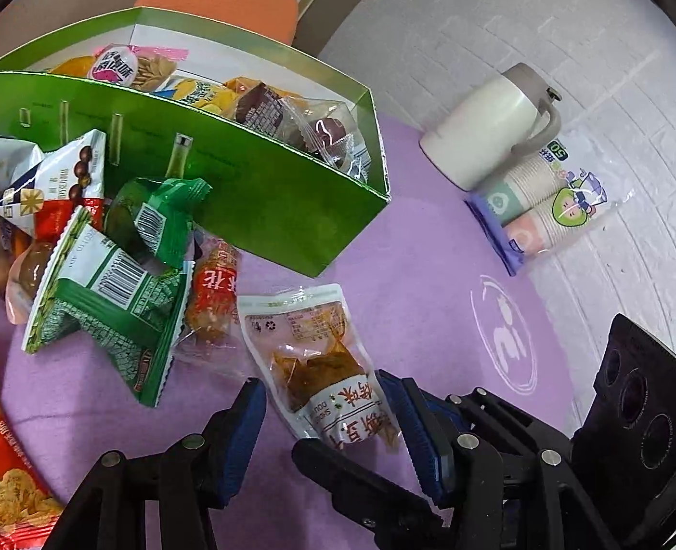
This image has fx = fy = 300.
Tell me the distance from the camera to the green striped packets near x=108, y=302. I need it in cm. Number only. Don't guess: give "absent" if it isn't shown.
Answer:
7.4
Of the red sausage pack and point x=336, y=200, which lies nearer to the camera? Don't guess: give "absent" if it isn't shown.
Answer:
red sausage pack
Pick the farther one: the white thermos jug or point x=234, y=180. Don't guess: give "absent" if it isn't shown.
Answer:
white thermos jug
